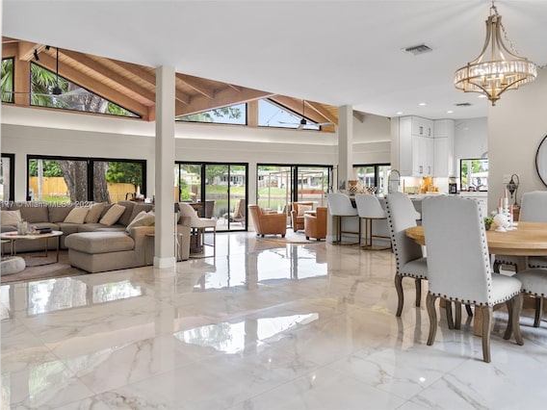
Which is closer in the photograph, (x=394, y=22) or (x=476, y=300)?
(x=476, y=300)

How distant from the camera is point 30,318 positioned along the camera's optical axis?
3.71 metres

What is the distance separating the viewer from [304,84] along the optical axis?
7.05 meters

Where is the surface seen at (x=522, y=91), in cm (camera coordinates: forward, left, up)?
(613, -359, 163)

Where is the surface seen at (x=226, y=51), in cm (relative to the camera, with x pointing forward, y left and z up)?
(539, 59, 193)

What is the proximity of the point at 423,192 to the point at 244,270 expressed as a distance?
21.8 ft

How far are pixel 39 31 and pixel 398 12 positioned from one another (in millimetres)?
3819

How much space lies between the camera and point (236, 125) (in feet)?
39.0

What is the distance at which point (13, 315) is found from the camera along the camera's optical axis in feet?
12.4

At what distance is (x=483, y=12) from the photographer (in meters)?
4.19

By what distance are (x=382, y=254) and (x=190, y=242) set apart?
3265mm

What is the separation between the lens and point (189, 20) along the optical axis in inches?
175

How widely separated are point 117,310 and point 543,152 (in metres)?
5.81

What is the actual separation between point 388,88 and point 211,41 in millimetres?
3506

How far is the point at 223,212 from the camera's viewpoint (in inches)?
465

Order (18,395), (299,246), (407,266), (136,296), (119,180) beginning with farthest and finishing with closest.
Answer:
(119,180), (299,246), (136,296), (407,266), (18,395)

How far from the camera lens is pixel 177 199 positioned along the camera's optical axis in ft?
32.6

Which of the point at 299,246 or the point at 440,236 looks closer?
the point at 440,236

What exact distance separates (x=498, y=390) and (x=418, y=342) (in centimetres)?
77

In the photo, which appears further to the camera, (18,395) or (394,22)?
(394,22)

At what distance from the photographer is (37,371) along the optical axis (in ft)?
8.58

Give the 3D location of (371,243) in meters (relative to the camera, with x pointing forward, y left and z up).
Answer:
(7.88, -1.81, -0.72)

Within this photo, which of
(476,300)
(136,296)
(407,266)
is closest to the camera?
(476,300)
